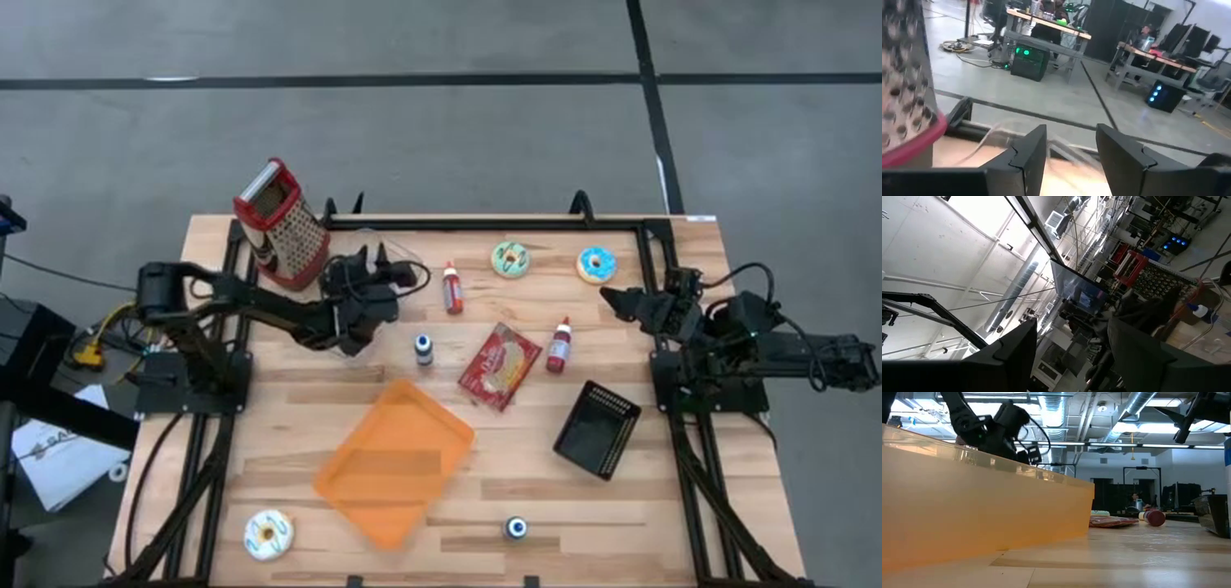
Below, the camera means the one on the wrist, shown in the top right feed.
How far in front of the tool tip does the grater at x=903, y=103 sit along the tool axis, ignoring sideways offset?
(1) 6 cm (2) 9 cm (3) 4 cm
Answer:
3
Give me the in-plane correction for aiming the gripper at the grater at x=903, y=103.
(1) 14 cm left / 0 cm up (2) 14 cm right / 0 cm up
Answer:
1
